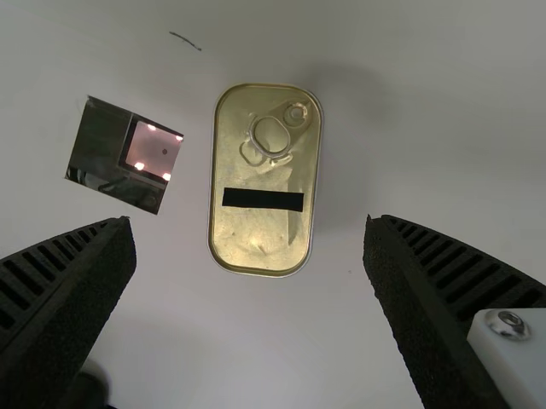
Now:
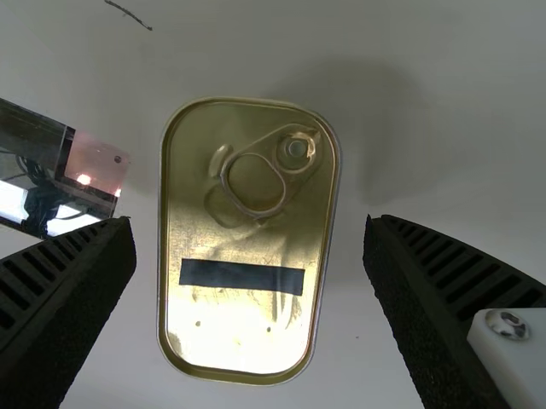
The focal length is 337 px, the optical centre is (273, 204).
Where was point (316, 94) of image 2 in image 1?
[312, 88]
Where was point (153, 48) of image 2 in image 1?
[201, 62]
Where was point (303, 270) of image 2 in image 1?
[302, 194]
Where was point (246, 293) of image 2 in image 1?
[265, 211]
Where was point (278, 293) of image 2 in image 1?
[286, 211]
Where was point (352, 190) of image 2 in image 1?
[340, 156]
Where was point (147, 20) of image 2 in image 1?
[198, 44]
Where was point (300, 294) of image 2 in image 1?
[301, 211]
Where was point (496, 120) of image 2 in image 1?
[440, 103]
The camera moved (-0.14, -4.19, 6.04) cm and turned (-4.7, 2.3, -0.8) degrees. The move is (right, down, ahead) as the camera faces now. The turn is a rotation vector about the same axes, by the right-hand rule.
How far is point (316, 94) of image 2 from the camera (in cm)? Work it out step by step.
In image 1: (312, 88)
Lens distortion: small
Without the rotation = (312, 88) rotated by (4.7, -2.3, 0.8) degrees = (301, 57)
Disparity in y = 57 - 94 = -37 px
Pixels from centre = 57 - 204 = -147 px
Depth = (focal length × move down - pixels from centre × move ahead) / disparity = (337 × (-4.19) - (-147) × 6.04) / (-37) = (-1412.03 - (-887.88)) / (-37) = -524.15 / (-37) = 14.2 cm
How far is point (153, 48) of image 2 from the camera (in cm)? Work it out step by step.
In image 1: (201, 62)
Lens distortion: small
Without the rotation = (201, 62) rotated by (4.7, -2.3, 0.8) degrees = (186, 25)
Disparity in x = 186 - 153 = 33 px
Pixels from centre = 186 - 273 = -87 px
Depth = (focal length × move right - pixels from centre × move ahead) / disparity = (337 × (-0.14) - (-87) × 6.04) / 33 = (-47.18 - (-525.48)) / 33 = 478.3 / 33 = 14.5 cm
